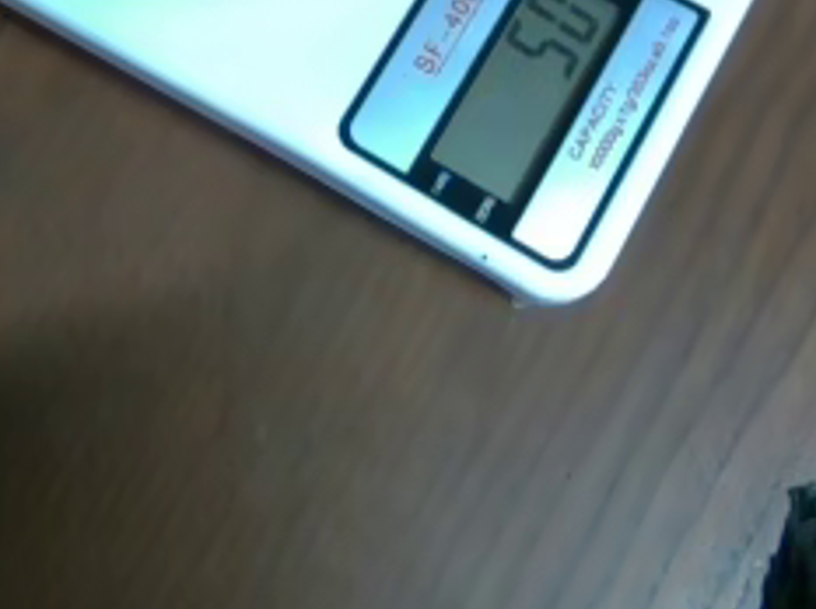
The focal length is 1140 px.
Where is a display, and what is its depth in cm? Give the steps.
Pixel: (558, 29)
Edges: (485, 58), (566, 107)
Size in pixels = √((566 − 485)² + (107 − 58)²) = 95 px
Real size ≈ 2.0 cm
Depth = focal length × real size ÷ size in pixels = 1140 × 2.0 ÷ 95 = 24.0 cm
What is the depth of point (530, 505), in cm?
22.9
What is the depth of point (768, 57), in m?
0.255
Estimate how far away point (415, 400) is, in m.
0.237
